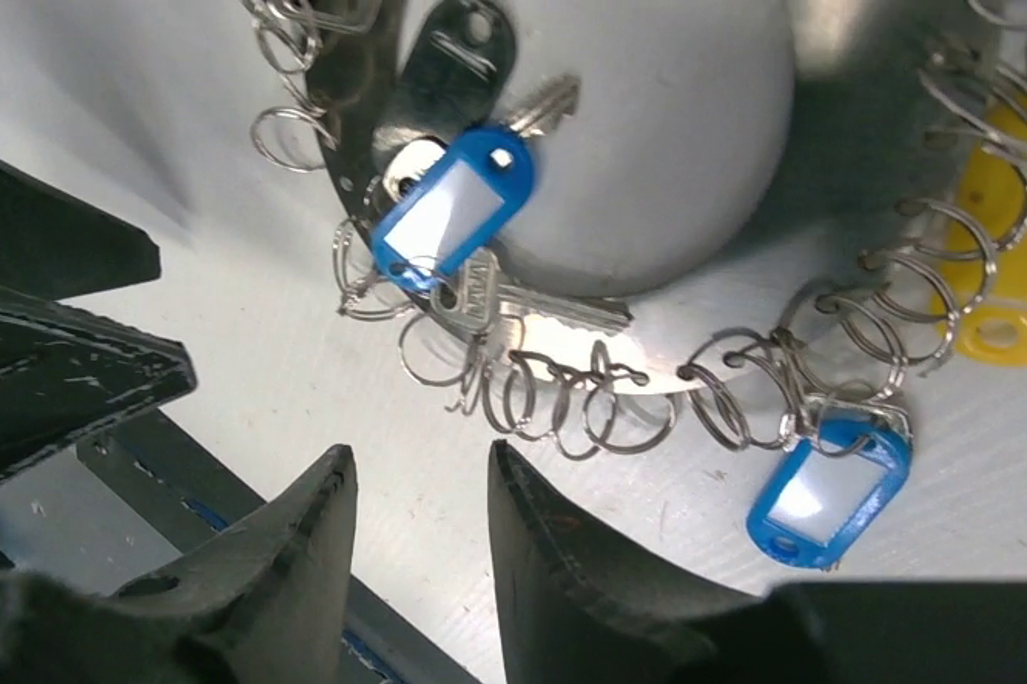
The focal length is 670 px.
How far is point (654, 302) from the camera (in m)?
0.153
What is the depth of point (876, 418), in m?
0.138
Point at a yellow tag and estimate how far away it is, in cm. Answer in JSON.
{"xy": [1023, 327], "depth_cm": 11.3}
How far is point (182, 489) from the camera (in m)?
0.358
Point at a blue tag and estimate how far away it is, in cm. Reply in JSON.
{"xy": [468, 196], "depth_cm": 15.3}
